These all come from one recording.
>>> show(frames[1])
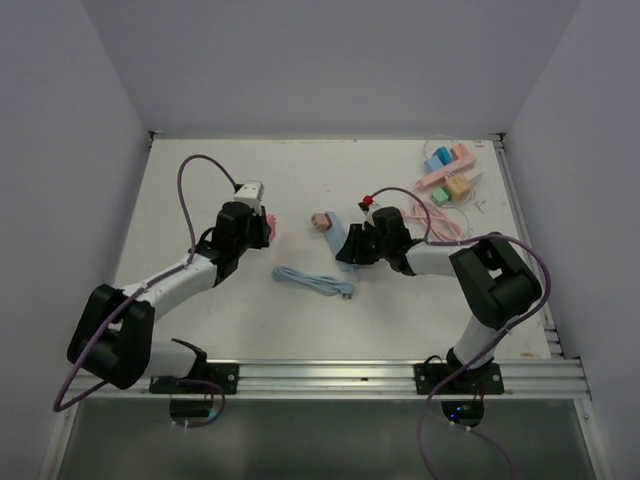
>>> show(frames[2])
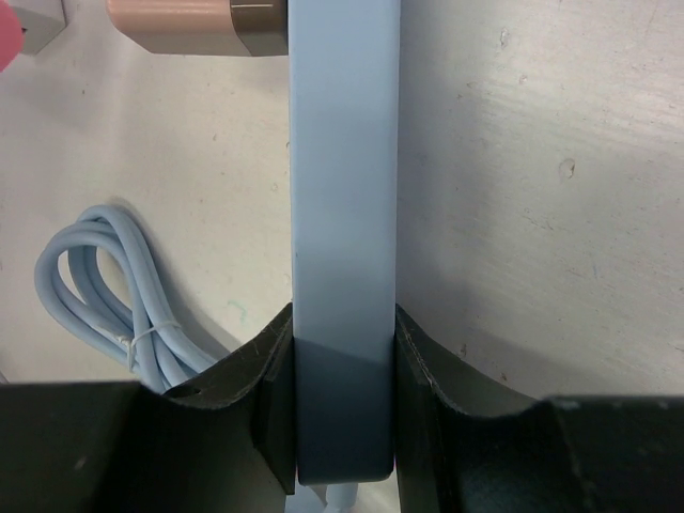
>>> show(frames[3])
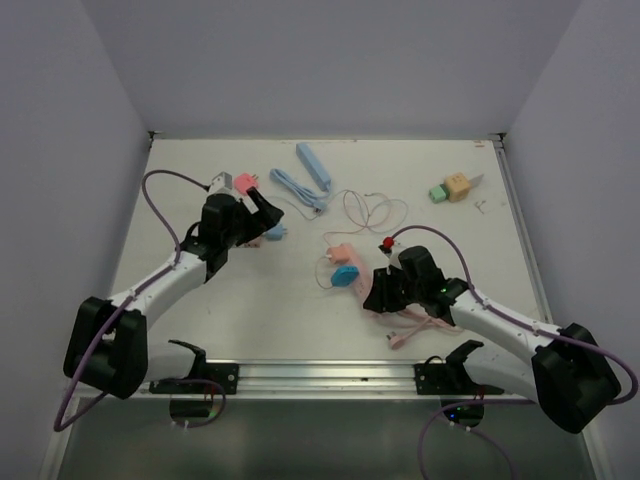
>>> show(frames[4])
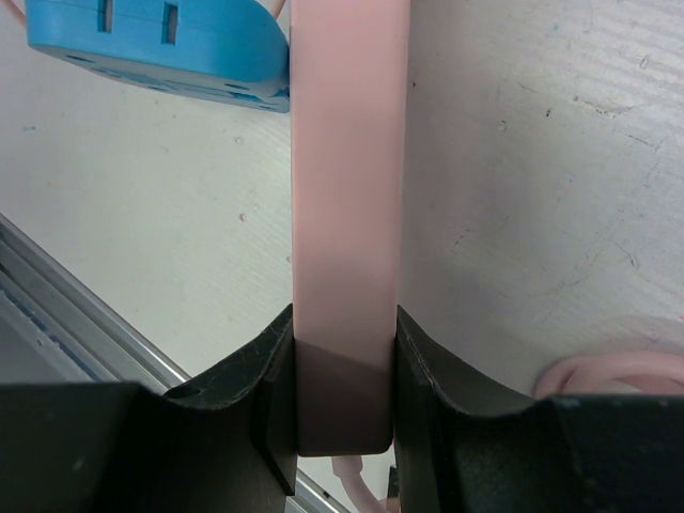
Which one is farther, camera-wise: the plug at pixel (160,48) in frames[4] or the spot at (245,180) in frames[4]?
the spot at (245,180) in frames[4]
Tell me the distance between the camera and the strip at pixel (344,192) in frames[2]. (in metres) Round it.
0.11 metres
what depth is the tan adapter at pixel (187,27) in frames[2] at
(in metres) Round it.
0.11 metres
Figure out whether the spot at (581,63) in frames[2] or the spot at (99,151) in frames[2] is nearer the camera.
the spot at (581,63) in frames[2]
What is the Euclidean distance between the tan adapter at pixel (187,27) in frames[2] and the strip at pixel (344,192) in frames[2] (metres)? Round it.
0.06 metres
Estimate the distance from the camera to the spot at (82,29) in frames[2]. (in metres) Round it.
0.23 metres
